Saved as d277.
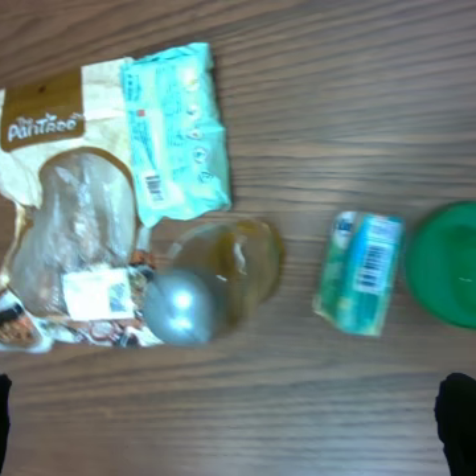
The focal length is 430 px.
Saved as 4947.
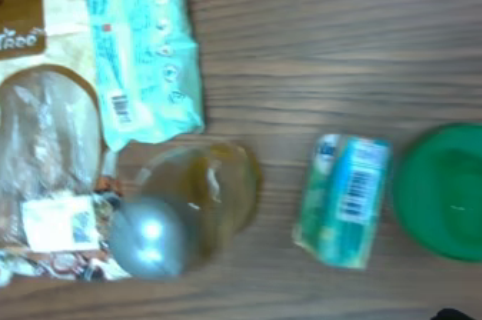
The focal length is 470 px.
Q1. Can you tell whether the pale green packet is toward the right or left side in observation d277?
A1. right

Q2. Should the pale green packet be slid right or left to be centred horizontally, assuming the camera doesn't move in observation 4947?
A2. left

